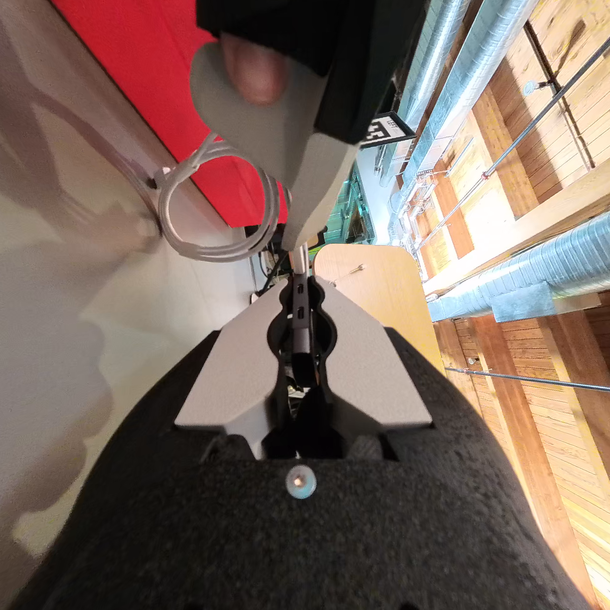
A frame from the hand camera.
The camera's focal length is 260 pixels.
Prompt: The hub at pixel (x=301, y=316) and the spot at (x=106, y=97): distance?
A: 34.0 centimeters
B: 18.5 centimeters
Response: B: 18.5 centimeters

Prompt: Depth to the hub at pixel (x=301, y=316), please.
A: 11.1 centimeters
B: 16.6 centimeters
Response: A: 11.1 centimeters

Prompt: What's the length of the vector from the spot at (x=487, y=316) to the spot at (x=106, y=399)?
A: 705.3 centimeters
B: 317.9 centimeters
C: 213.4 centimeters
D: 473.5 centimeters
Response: D: 473.5 centimeters

